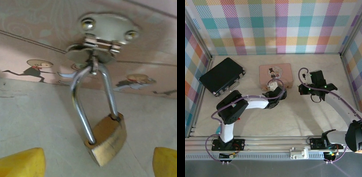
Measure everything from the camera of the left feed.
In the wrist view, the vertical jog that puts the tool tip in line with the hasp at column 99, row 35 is 6 cm up.
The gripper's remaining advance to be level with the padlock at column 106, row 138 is 1 cm.
